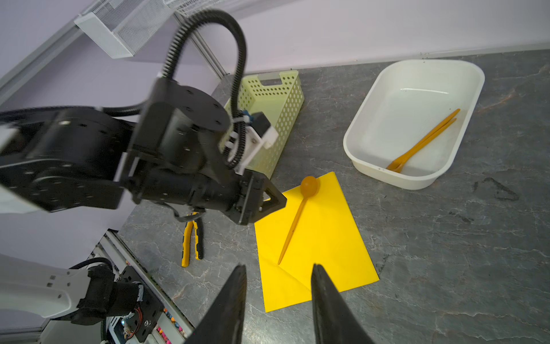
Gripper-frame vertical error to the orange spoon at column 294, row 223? 7.4 inches down.
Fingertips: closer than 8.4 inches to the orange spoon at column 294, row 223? Nope.
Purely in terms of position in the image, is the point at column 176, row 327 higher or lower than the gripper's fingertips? Lower.
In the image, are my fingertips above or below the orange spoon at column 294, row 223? Below.
